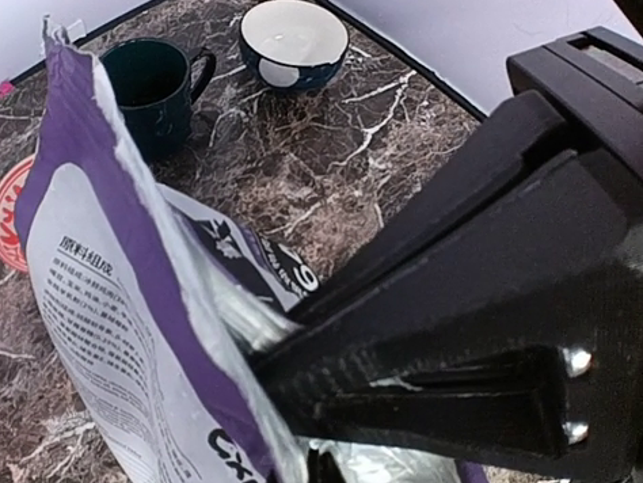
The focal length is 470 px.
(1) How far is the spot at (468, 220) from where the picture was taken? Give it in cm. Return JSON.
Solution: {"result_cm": 7.2}
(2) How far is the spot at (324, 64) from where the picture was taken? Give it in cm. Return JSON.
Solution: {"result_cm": 42.9}
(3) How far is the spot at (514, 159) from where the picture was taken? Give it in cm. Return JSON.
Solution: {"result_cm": 6.8}
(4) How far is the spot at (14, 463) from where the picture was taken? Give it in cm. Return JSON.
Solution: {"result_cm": 28.3}
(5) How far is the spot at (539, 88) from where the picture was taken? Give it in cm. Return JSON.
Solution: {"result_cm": 7.7}
